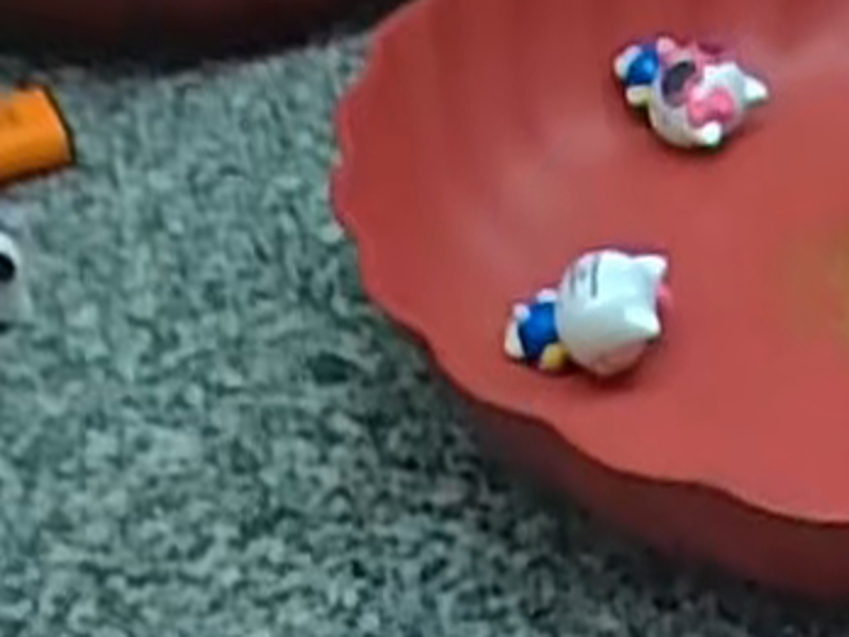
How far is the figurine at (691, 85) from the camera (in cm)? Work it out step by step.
Edges: (627, 45), (724, 143)
Physical span ≈ 3.2 cm
Span in pixels = √((724 - 627)² + (143 - 45)²) = 138 px
Focal length ≈ 1890 px
Distance = focal length × physical span / span in pixels = 1890 × 3.2 / 138 = 43.8 cm
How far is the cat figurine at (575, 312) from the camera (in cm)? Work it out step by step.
Edges: (505, 327), (663, 327)
Physical span ≈ 3.2 cm
Span in pixels = 663 - 505 = 158 px
Distance = focal length × physical span / span in pixels = 1890 × 3.2 / 158 = 38.3 cm
